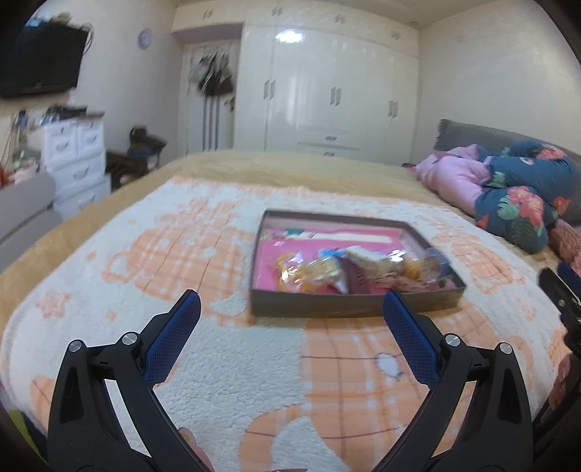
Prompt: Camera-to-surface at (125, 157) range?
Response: Around 124.2 centimetres.

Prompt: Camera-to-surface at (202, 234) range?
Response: Around 37.9 centimetres.

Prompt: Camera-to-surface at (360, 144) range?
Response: Around 260.2 centimetres.

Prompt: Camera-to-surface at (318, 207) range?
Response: Around 55.9 centimetres.

